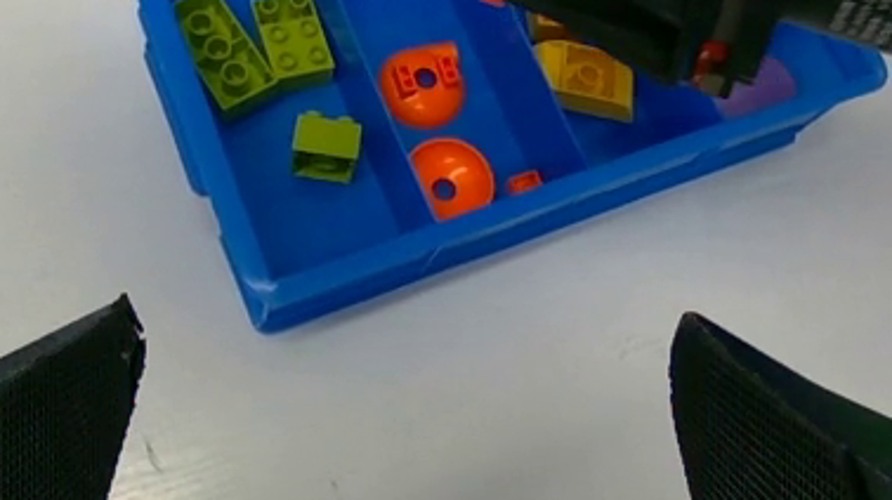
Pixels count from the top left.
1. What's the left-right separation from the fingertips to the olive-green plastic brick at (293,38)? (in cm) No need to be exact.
Something like 7 cm to the left.
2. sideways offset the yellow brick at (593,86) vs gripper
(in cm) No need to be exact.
About 9 cm to the right.
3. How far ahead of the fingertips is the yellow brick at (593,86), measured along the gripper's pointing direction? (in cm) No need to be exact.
30 cm more.
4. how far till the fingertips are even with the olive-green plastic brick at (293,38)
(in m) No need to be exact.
0.29 m.
